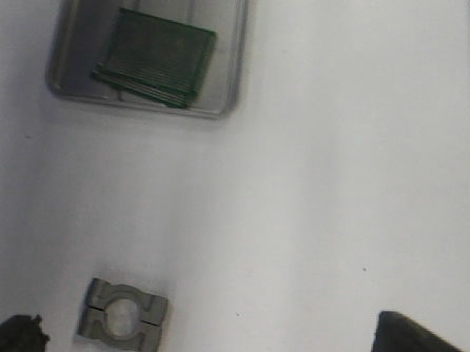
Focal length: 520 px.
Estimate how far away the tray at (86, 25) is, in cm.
40.3
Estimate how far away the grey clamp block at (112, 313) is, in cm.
33.8
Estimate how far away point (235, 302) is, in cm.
34.6
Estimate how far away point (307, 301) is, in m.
0.347
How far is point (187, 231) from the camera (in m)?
0.362
